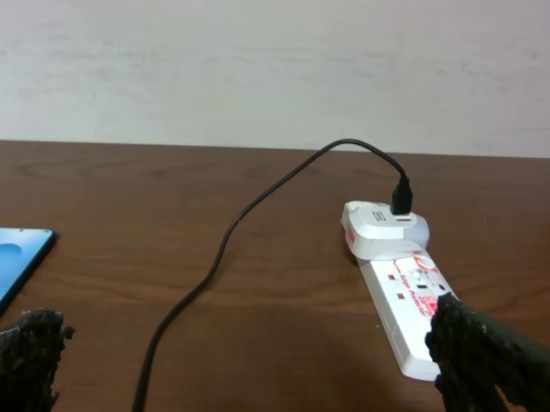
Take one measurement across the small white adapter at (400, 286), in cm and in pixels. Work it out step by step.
Physical span ≈ 6.3 cm
Edges: (373, 298), (438, 271)
Span in the image = √((438 − 373)² + (298 − 271)²) = 70 px
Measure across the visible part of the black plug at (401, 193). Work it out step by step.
Physical span ≈ 3.5 cm
Edges: (401, 176), (401, 214)
Span in the image = 214 − 176 = 38 px
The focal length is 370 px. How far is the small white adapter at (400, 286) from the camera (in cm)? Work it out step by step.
Depth = focal length × physical span / span in the image = 370 × 6.3 / 70 = 33.3 cm
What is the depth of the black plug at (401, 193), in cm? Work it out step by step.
Depth = focal length × physical span / span in the image = 370 × 3.5 / 38 = 34.1 cm
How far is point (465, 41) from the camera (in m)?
0.53
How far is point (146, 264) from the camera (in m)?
0.36
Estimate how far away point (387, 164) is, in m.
0.57
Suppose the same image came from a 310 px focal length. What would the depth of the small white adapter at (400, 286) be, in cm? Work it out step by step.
Depth = focal length × physical span / span in the image = 310 × 6.3 / 70 = 27.9 cm
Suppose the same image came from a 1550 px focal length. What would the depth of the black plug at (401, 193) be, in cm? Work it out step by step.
Depth = focal length × physical span / span in the image = 1550 × 3.5 / 38 = 142.8 cm
